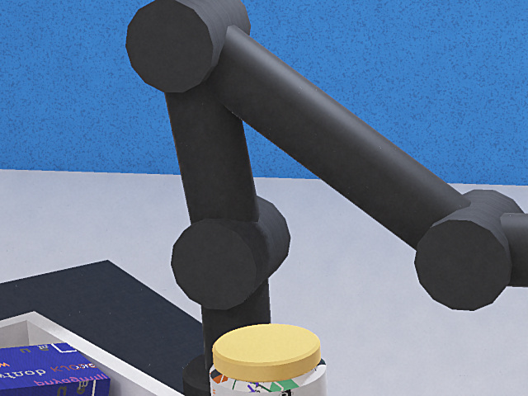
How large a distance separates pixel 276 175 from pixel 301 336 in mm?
3382

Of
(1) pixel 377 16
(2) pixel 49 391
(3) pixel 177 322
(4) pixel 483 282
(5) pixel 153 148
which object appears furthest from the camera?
(5) pixel 153 148

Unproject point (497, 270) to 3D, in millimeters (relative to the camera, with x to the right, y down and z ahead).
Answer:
(181, 56, 1277)

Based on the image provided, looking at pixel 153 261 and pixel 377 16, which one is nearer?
pixel 153 261

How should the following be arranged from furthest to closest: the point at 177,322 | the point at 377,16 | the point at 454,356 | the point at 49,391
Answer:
the point at 377,16 > the point at 454,356 > the point at 177,322 > the point at 49,391

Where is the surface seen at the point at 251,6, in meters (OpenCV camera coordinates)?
(-0.034, -0.514, 4.432)

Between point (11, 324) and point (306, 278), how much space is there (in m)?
2.47

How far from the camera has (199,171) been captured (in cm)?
134.4

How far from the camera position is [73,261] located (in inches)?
156.48

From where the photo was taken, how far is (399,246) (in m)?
3.94

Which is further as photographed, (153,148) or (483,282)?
(153,148)

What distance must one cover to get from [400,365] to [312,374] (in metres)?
2.11

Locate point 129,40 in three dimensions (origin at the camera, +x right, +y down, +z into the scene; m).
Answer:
(-0.107, -0.126, 1.317)

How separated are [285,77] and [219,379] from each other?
0.913ft

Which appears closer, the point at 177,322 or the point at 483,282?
the point at 483,282

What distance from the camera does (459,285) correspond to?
1.29 metres

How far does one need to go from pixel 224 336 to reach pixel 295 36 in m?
3.28

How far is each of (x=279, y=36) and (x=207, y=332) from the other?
309.1 cm

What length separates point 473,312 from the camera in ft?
11.46

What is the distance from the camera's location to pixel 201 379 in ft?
4.57

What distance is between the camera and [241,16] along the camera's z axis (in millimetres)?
1352

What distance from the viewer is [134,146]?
466.1cm

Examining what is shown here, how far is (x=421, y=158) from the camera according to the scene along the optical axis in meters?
4.41
